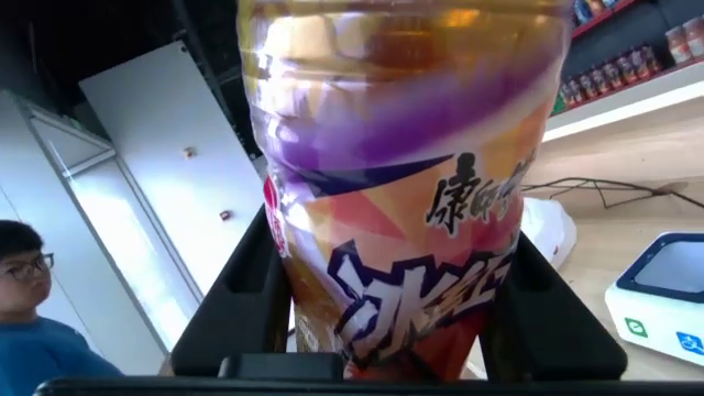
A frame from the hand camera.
From the camera, how far is the surface at <165, 185>? Answer: 281.2 cm
Is it the surface at <611, 223> or the surface at <121, 194> that's closer to the camera? Answer: The surface at <611, 223>
Given the surface at <627, 245> and the surface at <506, 297>, return the one farther from the camera. Answer: The surface at <627, 245>
What's the z-distance of the surface at <245, 317> from the camera? Answer: 7.4 cm
Depth estimate for the surface at <572, 255>, please. Answer: 57.8 cm
